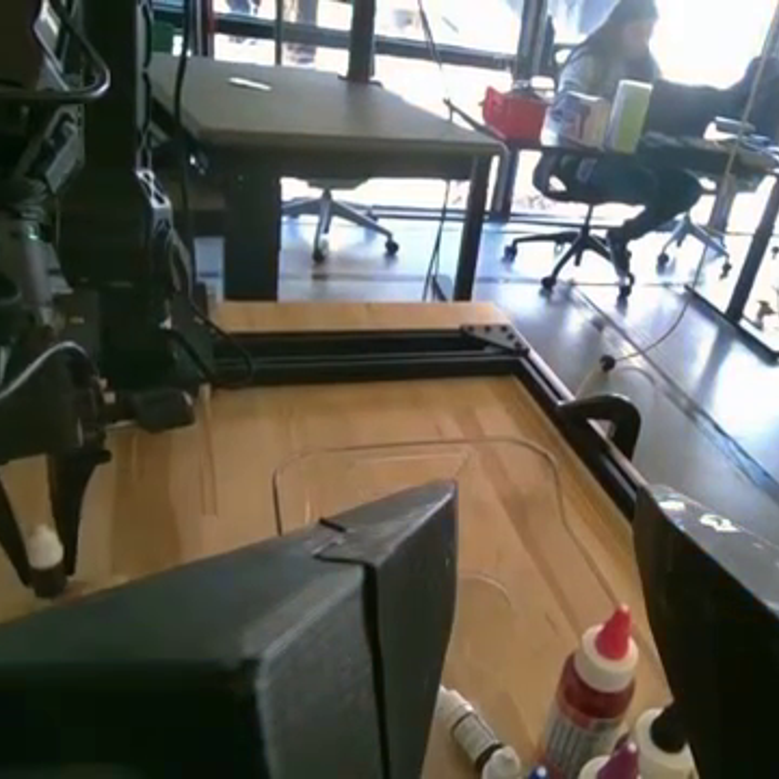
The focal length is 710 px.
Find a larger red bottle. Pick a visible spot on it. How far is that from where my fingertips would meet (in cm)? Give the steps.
Where the fingertips would meet: pixel (557, 513), depth: about 10.9 cm
Larger red bottle: pixel (593, 693), depth: about 29.2 cm
Forward = object depth - fingertip depth = 29.2 - 10.9 = 18.3 cm
Right of the fingertips: about 3.3 cm
Down from the fingertips: about 10.6 cm
Straight-line distance = sqrt(forward^2 + right^2 + down^2) = sqrt(18.3^2 + 3.3^2 + 10.6^2) = 21.4 cm
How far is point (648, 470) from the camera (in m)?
2.145
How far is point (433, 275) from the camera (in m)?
2.992
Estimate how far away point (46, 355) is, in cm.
33.3
